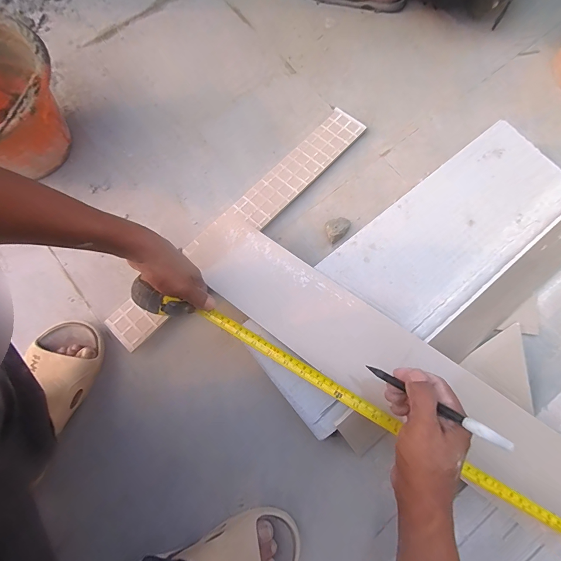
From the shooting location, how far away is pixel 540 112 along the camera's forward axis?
26.67 inches

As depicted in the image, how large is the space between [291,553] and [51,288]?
56.0 cm

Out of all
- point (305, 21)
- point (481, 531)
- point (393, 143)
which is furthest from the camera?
point (305, 21)

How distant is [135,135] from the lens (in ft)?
2.20

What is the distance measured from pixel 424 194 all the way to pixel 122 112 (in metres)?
0.60

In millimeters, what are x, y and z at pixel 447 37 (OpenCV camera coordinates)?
(367, -533, 741)

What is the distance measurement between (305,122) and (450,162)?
0.932 ft

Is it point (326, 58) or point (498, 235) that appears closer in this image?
point (498, 235)

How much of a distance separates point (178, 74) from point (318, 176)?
1.211ft

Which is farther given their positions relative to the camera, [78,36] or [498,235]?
[78,36]

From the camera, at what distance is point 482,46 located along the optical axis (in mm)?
730

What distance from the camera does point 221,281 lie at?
0.52 m

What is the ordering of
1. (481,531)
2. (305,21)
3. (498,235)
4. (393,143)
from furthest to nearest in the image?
1. (305,21)
2. (393,143)
3. (498,235)
4. (481,531)

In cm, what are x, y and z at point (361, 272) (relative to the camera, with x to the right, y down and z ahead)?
(12.4, -1.2, 52.1)

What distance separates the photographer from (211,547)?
1.482 ft

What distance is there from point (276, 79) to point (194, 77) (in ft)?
0.56

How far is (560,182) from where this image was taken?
1.860ft

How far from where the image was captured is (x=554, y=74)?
703 mm

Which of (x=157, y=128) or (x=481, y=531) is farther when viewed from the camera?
(x=157, y=128)

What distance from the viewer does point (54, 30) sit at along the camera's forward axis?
72.5 centimetres

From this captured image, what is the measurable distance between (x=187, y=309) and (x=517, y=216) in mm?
539

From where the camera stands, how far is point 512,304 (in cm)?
58.0

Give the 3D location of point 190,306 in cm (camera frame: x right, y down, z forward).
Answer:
(-11.8, 3.4, 44.2)
